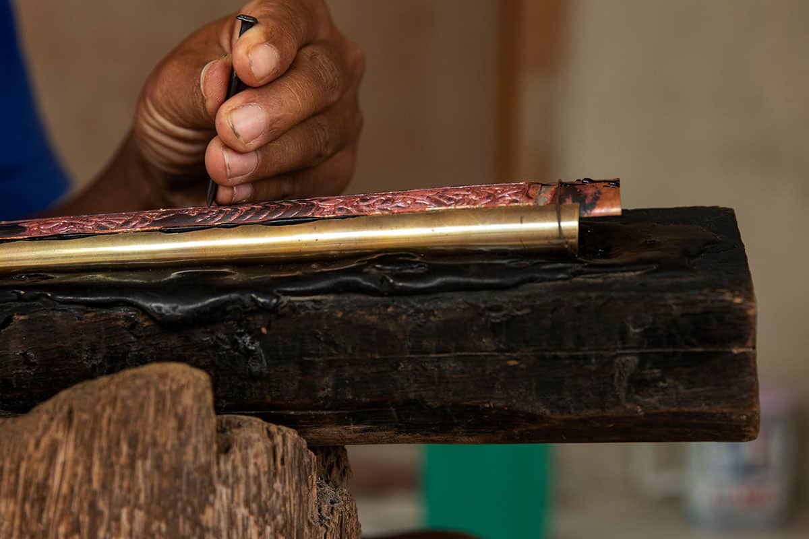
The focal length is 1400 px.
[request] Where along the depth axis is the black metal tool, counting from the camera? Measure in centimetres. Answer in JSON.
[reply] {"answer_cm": 67.5}
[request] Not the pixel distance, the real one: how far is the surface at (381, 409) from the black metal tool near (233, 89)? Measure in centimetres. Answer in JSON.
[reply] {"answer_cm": 19.4}
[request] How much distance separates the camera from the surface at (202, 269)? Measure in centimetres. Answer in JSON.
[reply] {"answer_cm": 58.7}
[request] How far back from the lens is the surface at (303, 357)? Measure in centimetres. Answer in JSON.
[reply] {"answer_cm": 56.3}
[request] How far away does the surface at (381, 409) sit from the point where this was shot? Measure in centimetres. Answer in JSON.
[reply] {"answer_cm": 56.7}
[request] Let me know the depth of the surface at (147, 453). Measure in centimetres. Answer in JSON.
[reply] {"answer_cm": 51.6}
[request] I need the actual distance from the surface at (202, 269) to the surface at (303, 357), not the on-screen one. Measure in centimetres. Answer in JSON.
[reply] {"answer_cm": 6.1}
